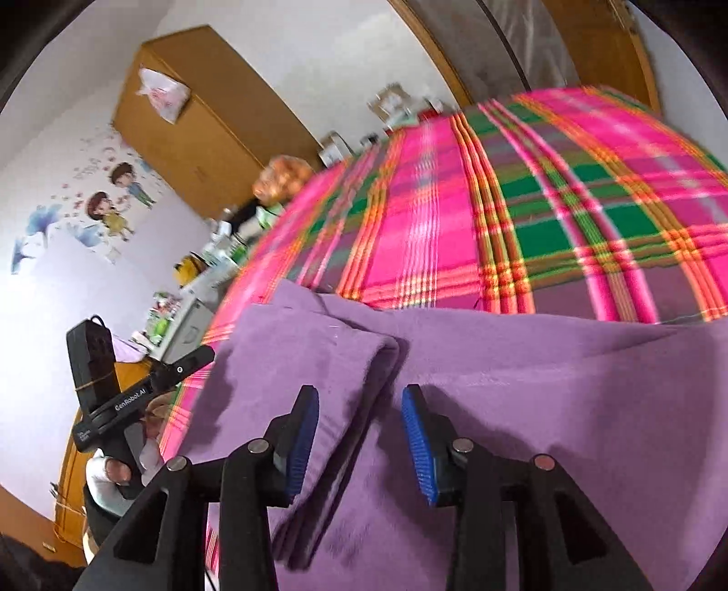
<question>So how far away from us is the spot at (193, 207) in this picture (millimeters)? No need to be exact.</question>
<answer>Approx. 1634 millimeters.</answer>
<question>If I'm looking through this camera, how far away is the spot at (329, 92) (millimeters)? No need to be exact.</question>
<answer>Approx. 1275 millimeters.</answer>
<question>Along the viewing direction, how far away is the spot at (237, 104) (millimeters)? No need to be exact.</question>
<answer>Approx. 1091 millimeters.</answer>
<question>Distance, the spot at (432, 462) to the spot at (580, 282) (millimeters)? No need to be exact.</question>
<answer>Approx. 137 millimeters.</answer>
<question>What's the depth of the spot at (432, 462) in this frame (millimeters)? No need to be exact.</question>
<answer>Approx. 72 millimeters.</answer>
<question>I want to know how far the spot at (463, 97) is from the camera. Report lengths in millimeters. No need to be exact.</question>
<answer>Approx. 1083 millimeters.</answer>
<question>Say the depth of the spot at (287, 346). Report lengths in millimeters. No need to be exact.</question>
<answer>Approx. 207 millimeters.</answer>
